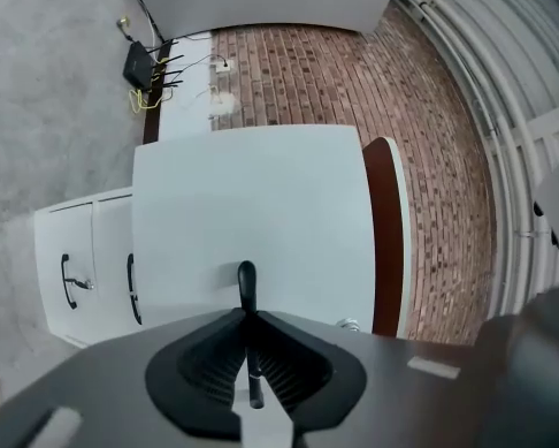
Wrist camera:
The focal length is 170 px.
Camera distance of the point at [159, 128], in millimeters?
700 mm.
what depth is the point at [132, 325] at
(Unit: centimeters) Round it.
20 cm.
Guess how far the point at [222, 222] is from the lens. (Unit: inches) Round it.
5 in.
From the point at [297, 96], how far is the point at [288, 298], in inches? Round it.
41 in.
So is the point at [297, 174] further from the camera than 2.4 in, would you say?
Yes.
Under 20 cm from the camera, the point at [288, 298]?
Yes.
